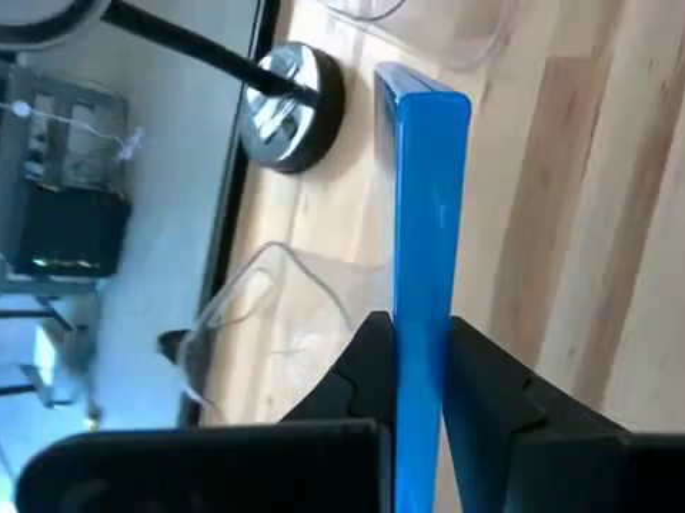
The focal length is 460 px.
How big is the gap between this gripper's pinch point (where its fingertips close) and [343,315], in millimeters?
309

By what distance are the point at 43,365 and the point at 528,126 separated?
11.468 feet

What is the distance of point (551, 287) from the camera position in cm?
28.8

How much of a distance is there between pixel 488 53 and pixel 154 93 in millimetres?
2703

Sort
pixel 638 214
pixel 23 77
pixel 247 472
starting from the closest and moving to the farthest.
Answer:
1. pixel 247 472
2. pixel 638 214
3. pixel 23 77

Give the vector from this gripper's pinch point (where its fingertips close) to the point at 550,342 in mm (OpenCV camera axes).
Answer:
(113, 36, 178)

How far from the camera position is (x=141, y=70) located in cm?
279.7

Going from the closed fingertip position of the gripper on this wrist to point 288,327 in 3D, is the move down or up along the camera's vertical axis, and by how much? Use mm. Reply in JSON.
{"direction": "down", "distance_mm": 50}

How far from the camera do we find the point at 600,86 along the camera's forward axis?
27.6 centimetres

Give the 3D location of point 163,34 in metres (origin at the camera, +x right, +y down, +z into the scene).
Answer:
(-0.147, -0.184, 0.398)

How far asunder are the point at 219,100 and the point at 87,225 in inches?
42.73

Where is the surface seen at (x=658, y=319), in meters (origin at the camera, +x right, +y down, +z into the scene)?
(0.179, 0.036, 0.244)

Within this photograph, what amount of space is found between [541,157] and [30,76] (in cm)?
305.5

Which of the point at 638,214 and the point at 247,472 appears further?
the point at 638,214

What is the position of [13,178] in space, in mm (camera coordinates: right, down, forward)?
(-1710, -406, 2581)

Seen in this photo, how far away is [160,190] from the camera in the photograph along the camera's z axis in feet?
8.29

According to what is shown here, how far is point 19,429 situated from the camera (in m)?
3.62

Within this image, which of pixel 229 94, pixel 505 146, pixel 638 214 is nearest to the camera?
pixel 638 214

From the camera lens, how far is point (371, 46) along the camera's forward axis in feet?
1.37

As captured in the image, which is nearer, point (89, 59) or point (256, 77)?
point (256, 77)

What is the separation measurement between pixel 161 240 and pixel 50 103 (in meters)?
1.04

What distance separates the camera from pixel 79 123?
2771 mm

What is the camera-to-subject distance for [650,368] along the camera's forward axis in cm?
24.5

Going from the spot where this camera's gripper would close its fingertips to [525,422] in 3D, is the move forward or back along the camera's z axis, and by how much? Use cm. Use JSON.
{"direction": "back", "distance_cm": 4.9}

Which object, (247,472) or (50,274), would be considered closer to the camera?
(247,472)

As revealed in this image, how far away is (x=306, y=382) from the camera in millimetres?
439

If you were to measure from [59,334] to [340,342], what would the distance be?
3086 mm
